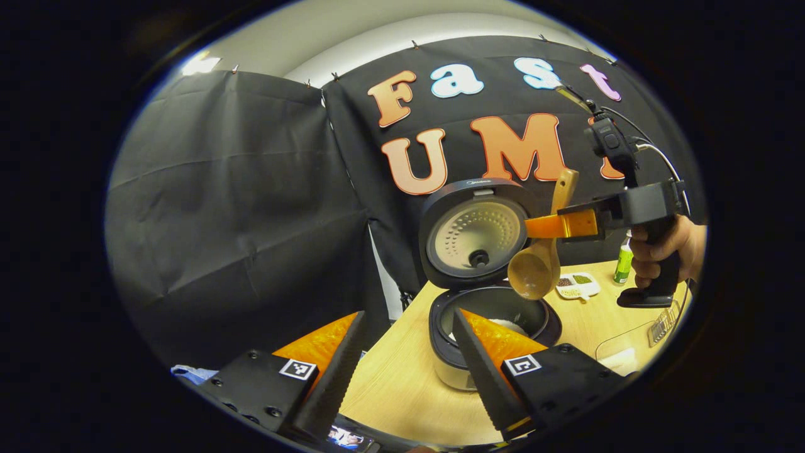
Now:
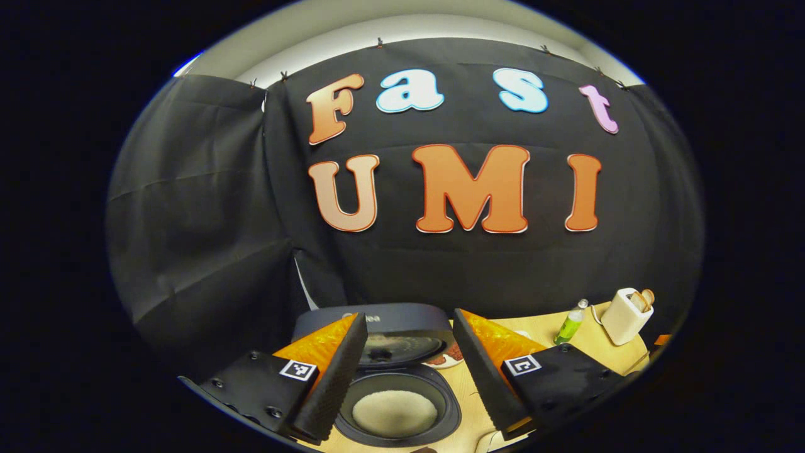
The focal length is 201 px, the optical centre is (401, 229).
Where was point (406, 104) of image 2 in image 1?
[456, 90]
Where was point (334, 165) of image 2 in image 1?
[406, 140]
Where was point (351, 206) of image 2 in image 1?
[424, 172]
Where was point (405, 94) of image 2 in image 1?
[453, 83]
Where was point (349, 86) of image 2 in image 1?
[405, 80]
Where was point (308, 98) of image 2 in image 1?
[369, 92]
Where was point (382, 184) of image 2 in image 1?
[449, 150]
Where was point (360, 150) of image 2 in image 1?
[426, 126]
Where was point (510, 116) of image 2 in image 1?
[536, 93]
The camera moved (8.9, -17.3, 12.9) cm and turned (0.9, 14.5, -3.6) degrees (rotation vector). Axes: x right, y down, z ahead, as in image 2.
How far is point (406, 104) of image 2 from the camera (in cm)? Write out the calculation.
Match in image 1: (456, 90)
Lens distortion: too large to triangulate
Depth by eye: about 56.6 cm
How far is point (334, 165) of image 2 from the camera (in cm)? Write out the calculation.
Match in image 1: (406, 140)
Lens distortion: too large to triangulate
Depth by eye: about 69.9 cm
